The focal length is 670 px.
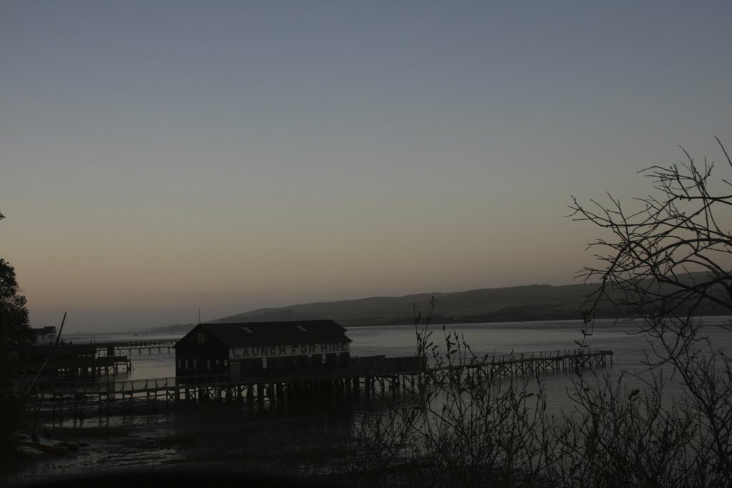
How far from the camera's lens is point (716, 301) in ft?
12.8

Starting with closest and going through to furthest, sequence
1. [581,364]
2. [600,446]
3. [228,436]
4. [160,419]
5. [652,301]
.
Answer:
[652,301]
[581,364]
[600,446]
[228,436]
[160,419]

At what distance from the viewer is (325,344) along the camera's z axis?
64.1 meters

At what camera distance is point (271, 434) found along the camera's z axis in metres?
43.2

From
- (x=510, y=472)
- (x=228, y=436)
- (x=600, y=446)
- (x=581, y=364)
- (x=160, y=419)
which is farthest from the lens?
(x=160, y=419)

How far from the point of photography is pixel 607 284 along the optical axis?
13.9 ft

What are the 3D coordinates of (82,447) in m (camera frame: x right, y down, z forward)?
(-16.80, 12.07, 39.59)

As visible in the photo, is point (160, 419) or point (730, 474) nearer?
point (730, 474)

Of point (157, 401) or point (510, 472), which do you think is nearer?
point (510, 472)

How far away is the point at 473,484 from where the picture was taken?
880 centimetres

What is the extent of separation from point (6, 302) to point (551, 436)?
31.0 metres

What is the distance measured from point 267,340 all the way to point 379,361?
1074 centimetres

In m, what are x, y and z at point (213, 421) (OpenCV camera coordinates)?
(-11.32, 13.15, 49.56)

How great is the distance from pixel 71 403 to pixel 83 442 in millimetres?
16830

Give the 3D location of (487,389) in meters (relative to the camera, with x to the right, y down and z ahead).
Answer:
(1.71, 2.06, 9.44)

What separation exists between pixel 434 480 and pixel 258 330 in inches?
2072

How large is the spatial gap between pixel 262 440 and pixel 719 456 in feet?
123

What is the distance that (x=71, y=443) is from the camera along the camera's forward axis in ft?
129

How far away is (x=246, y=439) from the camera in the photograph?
137 ft

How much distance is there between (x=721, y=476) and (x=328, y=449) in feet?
99.3

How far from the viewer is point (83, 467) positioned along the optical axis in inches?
1315

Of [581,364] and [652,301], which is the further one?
[581,364]

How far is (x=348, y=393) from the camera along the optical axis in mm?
61375
